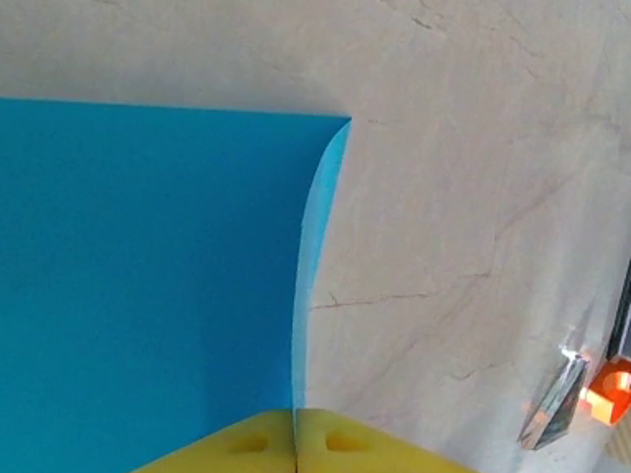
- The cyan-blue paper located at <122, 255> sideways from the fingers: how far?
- left by 3.2 centimeters
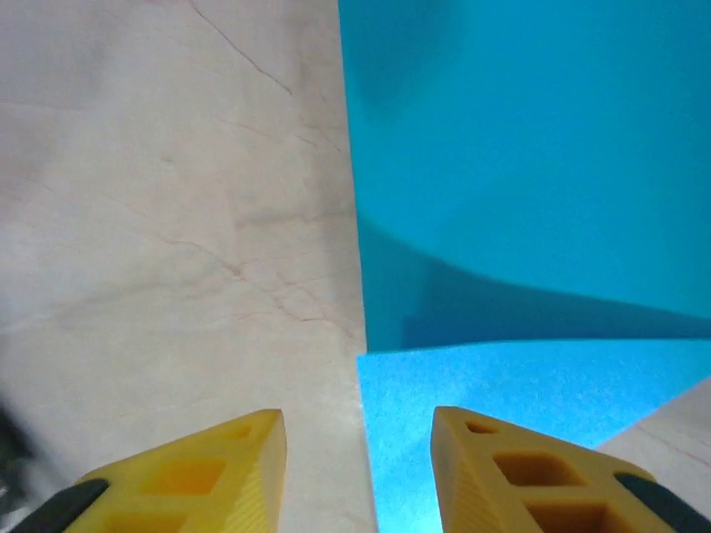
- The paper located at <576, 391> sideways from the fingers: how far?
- right by 5.9 centimeters
